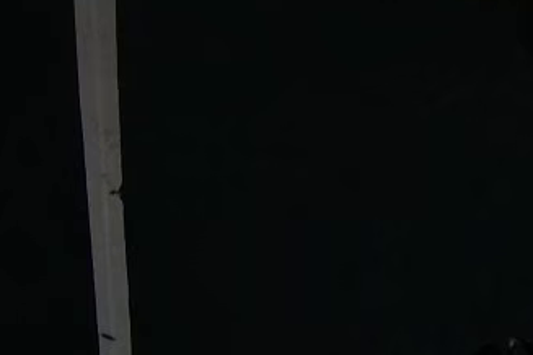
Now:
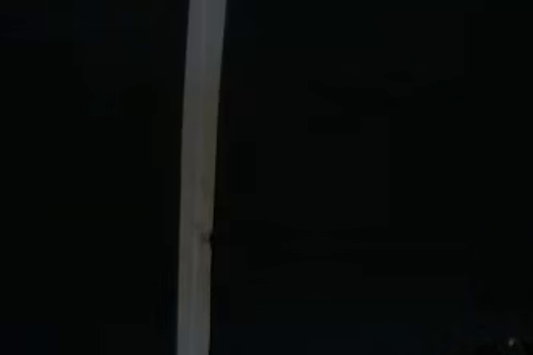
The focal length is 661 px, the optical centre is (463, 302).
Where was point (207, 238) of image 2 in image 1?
[118, 193]
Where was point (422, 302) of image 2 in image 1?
[343, 263]
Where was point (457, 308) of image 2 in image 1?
[377, 270]
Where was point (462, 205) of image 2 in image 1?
[382, 171]
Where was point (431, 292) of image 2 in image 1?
[351, 254]
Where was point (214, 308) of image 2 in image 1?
[131, 262]
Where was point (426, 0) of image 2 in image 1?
out of view
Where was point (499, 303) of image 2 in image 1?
[419, 267]
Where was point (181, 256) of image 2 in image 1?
[93, 209]
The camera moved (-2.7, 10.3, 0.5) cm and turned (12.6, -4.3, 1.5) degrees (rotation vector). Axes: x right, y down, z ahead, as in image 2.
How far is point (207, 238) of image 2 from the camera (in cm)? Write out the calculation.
Match in image 1: (118, 193)
Lens distortion: small
Without the rotation = (118, 193) rotated by (-12.6, 4.3, -1.5) degrees = (181, 349)
Disparity in y = 349 − 238 = 111 px
Pixels from centre = 349 − 302 = 47 px
Depth = (focal length × move down − pixels from centre × move ahead) ÷ disparity = (661 × 10.3 − 47 × 0.5) ÷ 111 = (6808.3 − 23.5) ÷ 111 = 6784.8 ÷ 111 = 61.1 cm
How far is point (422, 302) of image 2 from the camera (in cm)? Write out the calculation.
Match in image 1: (343, 263)
Lens distortion: small
Without the rotation = (343, 263) rotated by (-12.6, 4.3, -1.5) degrees = (394, 412)
Disparity in y = 412 − 302 = 110 px
Pixels from centre = 412 − 302 = 110 px
Depth = (focal length × move down − pixels from centre × move ahead) ÷ disparity = (661 × 10.3 − 110 × 0.5) ÷ 110 = (6808.3 − 55) ÷ 110 = 6753.3 ÷ 110 = 61.4 cm
